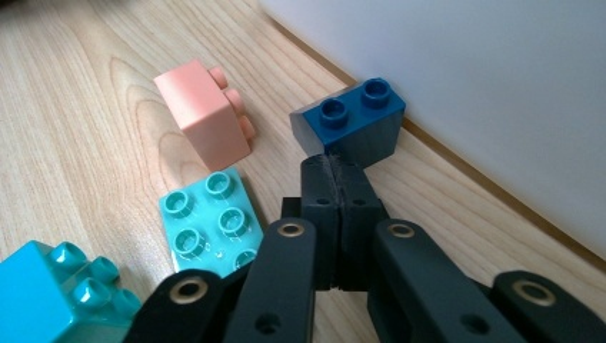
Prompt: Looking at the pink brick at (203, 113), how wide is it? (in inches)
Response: 1.0 in

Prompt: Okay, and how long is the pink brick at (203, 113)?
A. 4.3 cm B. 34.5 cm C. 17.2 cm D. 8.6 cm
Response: A. 4.3 cm

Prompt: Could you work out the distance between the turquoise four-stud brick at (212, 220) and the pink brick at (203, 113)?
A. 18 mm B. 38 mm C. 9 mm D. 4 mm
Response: B. 38 mm

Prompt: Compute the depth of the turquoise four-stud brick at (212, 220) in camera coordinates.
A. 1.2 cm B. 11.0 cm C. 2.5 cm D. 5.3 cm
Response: B. 11.0 cm

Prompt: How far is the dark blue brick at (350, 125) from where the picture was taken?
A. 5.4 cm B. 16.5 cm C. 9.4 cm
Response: C. 9.4 cm

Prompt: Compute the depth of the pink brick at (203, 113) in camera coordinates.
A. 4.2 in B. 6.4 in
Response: A. 4.2 in

